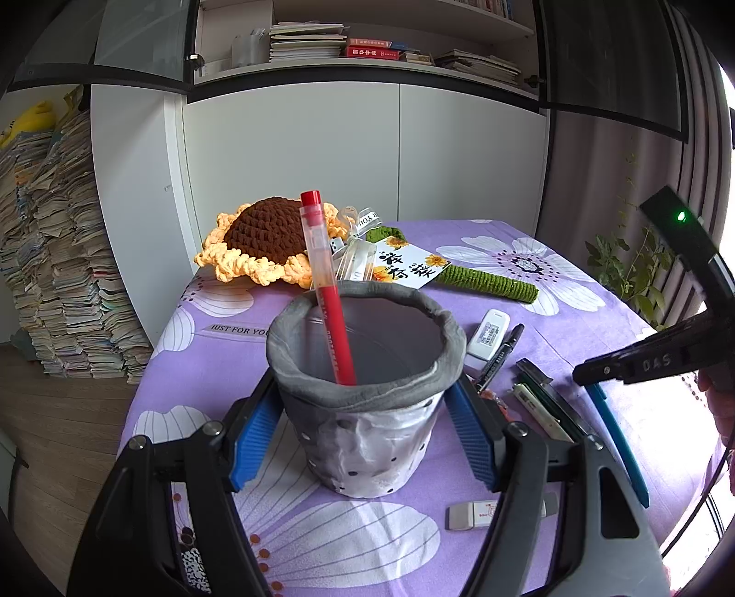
<question>Tell me how much more distant the spot at pixel 455,102 is than the spot at pixel 405,541.
A. 37.9 in B. 26.5 in C. 54.1 in D. 18.5 in</question>
<answer>D. 18.5 in</answer>
<question>Depth estimate for the spot at pixel 149,269, please.
A. 11.5 in B. 21.4 in</question>
<answer>B. 21.4 in</answer>
<question>Tell me how far into the scene the spot at pixel 207,238 sits, measured from the camera.
A. 27.2 in B. 12.5 in C. 18.5 in D. 8.5 in</question>
<answer>B. 12.5 in</answer>
<question>Straight-line distance, the spot at pixel 372,94 to the spot at pixel 149,269?
A. 27.0 in B. 51.1 in</question>
<answer>A. 27.0 in</answer>
<question>In three-dimensional space, how far apart are the spot at pixel 366,85 and the spot at pixel 455,102?
A. 9.4 in B. 14.3 in</question>
<answer>A. 9.4 in</answer>
<question>Hey, which is nearer the camera, the spot at pixel 284,352 or the spot at pixel 366,85?
A. the spot at pixel 366,85 B. the spot at pixel 284,352</question>
<answer>B. the spot at pixel 284,352</answer>
